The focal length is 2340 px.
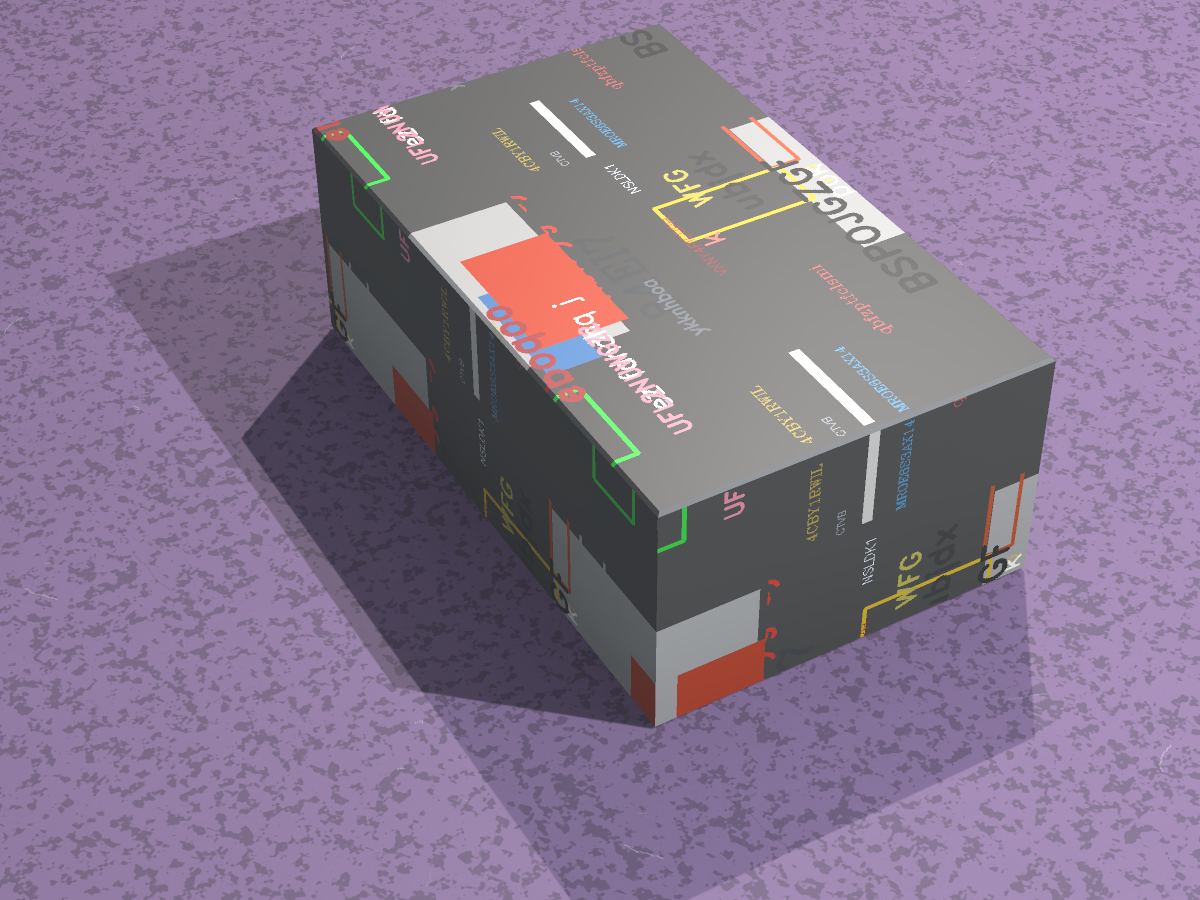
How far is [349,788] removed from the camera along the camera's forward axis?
1.632 ft

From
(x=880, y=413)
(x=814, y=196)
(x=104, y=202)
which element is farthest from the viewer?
(x=104, y=202)

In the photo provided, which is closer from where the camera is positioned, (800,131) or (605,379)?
(605,379)

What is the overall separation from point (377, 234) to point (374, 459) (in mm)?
57

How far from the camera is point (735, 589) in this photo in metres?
0.496

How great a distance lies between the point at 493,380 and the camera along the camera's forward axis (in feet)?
1.726

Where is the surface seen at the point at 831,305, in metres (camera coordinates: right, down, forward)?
(0.052, -0.032, 0.522)

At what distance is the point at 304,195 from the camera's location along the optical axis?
0.668 m

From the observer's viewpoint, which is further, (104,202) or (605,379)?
(104,202)

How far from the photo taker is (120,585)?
21.47 inches

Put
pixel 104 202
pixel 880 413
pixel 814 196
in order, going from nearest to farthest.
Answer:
pixel 880 413, pixel 814 196, pixel 104 202

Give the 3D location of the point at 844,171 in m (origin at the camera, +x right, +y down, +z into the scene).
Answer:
(0.071, -0.080, 0.676)

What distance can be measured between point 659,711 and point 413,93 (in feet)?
0.886

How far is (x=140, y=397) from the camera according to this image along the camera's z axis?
59.8cm

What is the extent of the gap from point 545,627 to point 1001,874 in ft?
0.391

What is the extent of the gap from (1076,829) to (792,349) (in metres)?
0.118

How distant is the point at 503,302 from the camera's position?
52.3 centimetres

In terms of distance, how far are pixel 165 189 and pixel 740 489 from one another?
260mm

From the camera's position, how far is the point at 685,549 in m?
0.480

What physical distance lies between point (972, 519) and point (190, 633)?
0.179 meters

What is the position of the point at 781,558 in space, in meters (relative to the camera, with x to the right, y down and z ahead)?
(0.039, 0.023, 0.498)

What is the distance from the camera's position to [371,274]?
0.577 metres

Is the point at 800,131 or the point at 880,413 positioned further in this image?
the point at 800,131
